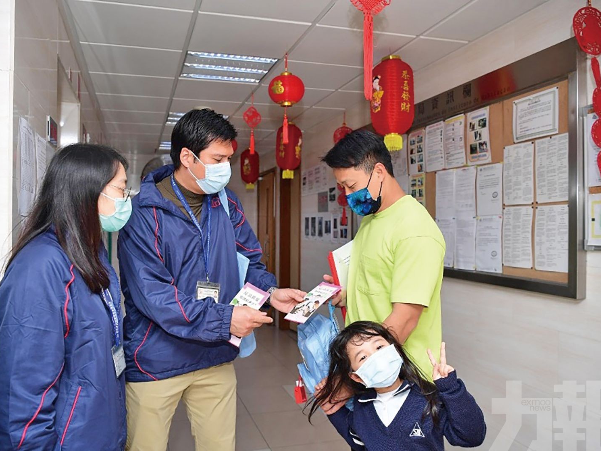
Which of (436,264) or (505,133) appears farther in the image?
(505,133)

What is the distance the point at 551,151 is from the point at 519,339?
100 centimetres

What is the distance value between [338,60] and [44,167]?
6.79 feet

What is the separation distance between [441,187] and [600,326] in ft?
4.49

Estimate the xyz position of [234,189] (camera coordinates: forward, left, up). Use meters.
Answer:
(8.38, 1.16, 0.63)

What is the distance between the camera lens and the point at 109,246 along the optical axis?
578cm

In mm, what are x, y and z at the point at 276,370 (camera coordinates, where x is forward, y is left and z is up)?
(4562, 229, -1368)

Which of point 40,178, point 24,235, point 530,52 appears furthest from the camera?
point 530,52

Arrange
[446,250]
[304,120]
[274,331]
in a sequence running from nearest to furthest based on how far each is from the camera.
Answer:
1. [446,250]
2. [304,120]
3. [274,331]

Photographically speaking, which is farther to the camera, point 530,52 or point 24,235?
point 530,52

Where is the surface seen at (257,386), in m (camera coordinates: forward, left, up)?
(4.03, 0.36, -1.35)

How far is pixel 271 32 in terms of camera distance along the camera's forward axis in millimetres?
2887

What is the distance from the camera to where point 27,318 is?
3.39 feet

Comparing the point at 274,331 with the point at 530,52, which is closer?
the point at 530,52

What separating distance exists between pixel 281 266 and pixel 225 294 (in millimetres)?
4867

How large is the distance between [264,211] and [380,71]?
4.89m

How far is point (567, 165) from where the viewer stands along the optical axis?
7.74 feet

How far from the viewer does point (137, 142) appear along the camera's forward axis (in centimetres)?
676

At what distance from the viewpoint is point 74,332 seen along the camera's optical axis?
113 cm

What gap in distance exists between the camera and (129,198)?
4.53ft

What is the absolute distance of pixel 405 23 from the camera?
276 centimetres

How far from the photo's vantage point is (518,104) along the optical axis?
2670mm

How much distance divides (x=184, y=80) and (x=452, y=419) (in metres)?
3.36
